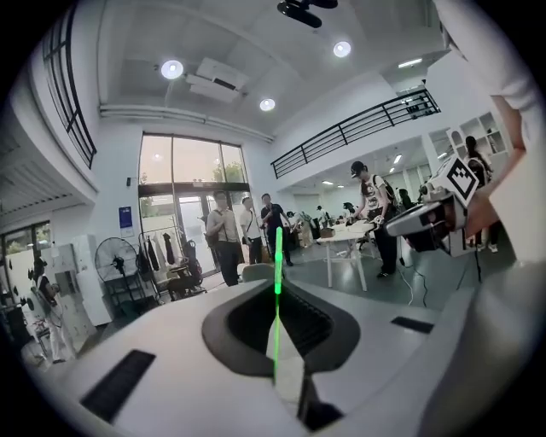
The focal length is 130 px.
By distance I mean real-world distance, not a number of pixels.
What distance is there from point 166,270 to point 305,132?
19.672 feet

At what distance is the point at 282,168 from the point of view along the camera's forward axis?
519.4cm

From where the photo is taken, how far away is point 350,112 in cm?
317.2

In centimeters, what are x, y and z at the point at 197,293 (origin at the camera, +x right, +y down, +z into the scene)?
(-150.2, 147.4, 206.5)

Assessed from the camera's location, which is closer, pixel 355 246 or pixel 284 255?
pixel 355 246

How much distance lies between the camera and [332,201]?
7.109 meters

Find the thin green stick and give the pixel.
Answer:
(276,257)

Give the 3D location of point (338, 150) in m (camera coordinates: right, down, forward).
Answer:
(2.072, -2.190, 3.685)

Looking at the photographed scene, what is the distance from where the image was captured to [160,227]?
8.308 feet

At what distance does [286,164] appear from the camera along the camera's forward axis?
5074 millimetres

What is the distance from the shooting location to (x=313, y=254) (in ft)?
10.889

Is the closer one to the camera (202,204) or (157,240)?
(157,240)

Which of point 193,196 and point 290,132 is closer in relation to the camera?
point 193,196

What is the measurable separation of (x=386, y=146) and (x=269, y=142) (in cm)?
468.1

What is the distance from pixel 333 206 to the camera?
7.075m

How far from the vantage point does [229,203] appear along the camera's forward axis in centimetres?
411.0

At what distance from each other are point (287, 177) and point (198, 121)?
376.9 cm

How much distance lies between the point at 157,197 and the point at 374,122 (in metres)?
6.428
